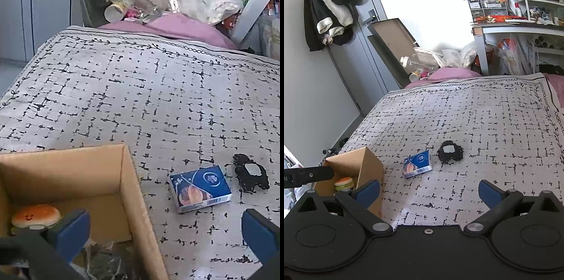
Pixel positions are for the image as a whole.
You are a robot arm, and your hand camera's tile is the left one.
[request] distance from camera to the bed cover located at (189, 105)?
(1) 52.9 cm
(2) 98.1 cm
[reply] 1
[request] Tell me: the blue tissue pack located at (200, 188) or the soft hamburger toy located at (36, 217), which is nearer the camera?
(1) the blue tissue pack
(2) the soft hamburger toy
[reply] 2
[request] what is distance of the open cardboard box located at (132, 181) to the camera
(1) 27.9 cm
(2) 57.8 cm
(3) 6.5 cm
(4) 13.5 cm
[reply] 1
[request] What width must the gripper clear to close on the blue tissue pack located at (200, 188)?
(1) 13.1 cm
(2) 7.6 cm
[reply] 2
